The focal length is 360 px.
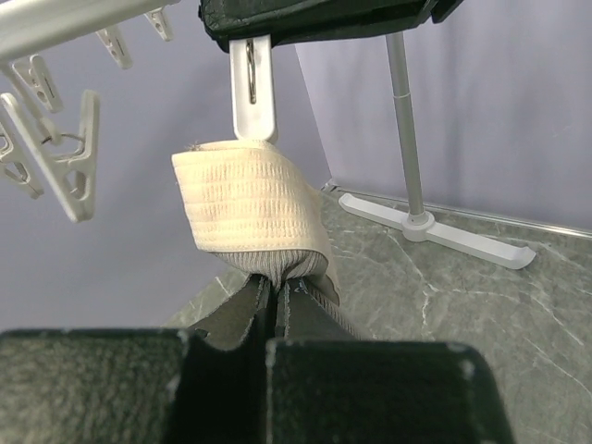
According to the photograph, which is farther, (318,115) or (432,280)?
(318,115)

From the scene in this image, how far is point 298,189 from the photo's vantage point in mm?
133

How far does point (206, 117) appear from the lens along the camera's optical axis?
64.7 cm

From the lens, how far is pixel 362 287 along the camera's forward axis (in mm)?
588

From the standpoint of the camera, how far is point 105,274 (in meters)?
0.574

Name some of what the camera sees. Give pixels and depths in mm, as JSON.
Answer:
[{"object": "folded beige waistband", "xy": [244, 198], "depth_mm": 124}, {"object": "white clip", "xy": [252, 87], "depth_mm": 129}, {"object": "underwear", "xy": [277, 264], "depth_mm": 121}]

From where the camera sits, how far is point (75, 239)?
0.533 meters

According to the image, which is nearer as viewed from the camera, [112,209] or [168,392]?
[168,392]

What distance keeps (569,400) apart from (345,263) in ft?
1.157

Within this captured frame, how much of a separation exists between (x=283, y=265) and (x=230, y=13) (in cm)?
9.0

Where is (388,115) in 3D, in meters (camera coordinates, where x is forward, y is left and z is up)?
(0.704, -0.184, 0.213)

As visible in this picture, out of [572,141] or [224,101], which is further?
[224,101]

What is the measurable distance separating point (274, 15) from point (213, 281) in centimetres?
63.5

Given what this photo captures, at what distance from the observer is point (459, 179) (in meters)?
0.688

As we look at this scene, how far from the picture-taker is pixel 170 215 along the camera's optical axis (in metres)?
0.637

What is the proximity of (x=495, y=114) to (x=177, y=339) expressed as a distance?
662mm

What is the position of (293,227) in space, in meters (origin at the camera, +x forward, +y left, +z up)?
(0.123, 0.000, -0.001)

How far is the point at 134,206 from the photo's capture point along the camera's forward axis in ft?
1.932
